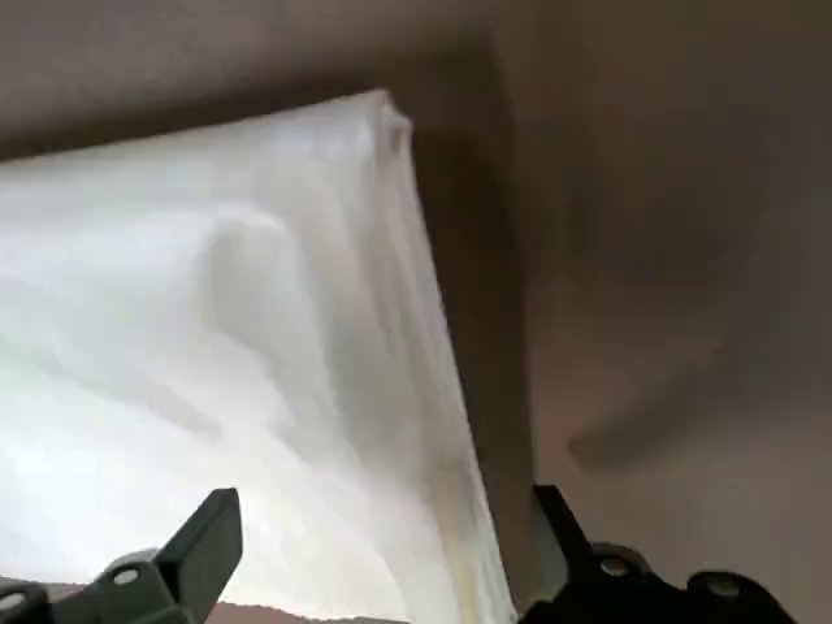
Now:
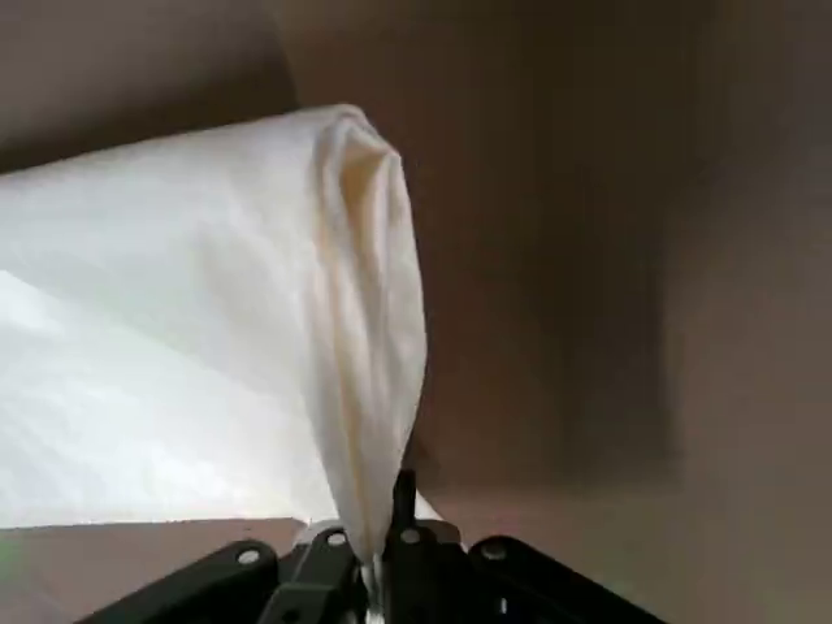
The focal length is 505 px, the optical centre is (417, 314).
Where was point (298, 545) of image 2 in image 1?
on the gripper
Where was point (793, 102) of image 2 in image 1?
out of view
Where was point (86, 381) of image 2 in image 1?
out of view
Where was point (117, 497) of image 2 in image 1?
out of view
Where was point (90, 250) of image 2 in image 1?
out of view
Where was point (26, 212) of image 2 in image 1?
out of view
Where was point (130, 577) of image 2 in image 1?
out of view
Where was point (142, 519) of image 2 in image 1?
out of view
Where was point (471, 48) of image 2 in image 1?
out of view
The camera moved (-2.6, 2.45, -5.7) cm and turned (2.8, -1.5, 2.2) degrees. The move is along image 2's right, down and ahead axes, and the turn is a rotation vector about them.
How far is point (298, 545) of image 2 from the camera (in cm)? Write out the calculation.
Match in image 1: it moves with the camera, so can't triangulate
Depth by eye ≈ 10.9 cm
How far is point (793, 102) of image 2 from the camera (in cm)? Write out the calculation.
Match in image 1: out of view, so can't triangulate
Depth by eye ≈ 13.4 cm
